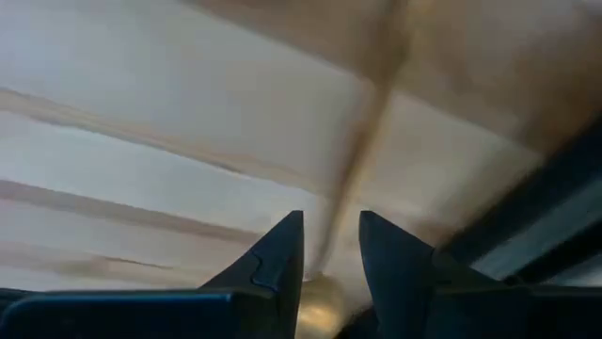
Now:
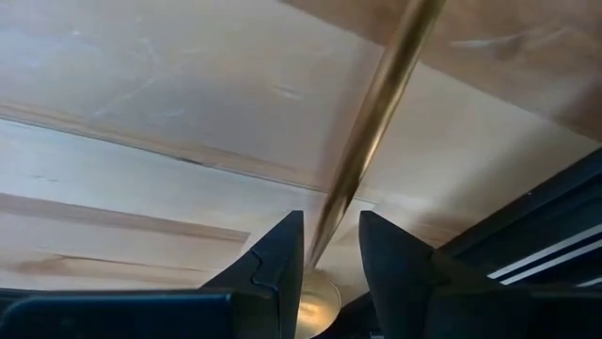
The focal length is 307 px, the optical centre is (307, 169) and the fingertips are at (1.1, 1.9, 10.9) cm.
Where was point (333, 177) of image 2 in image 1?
[335, 186]
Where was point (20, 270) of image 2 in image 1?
[65, 272]
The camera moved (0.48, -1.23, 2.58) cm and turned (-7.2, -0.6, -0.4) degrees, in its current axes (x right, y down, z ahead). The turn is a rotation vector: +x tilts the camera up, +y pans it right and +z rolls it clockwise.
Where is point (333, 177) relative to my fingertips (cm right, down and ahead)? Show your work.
Same point in image 1: (335, 186)
Lens distortion: small
Without the rotation = (335, 186) rotated by (7.2, 0.6, 0.4) degrees = (338, 148)
Shift in y = 148 - 177 = -29 px
Pixels from centre = 148 - 169 = -21 px
Depth = (focal length · move down - pixels from centre · move ahead) / shift = (307 · (-1.23) - (-21) · 2.58) / (-29) = (-377.61 - (-54.18)) / (-29) = -323.43 / (-29) = 11.2 cm
Right of the camera = (x - centre x) · depth / focal length = (333 - 307) · 11.2 / 307 = 0.9 cm
Down from the camera = (y - centre y) · depth / focal length = (177 - 169) · 11.2 / 307 = 0.3 cm
Offset = (right, down, depth) - fingertips = (0.9, 0.3, 11.2) - (1.1, 1.9, 10.9) = (-0.2, -1.6, 0.3) cm
Would the fingertips close on that exact spot? maybe
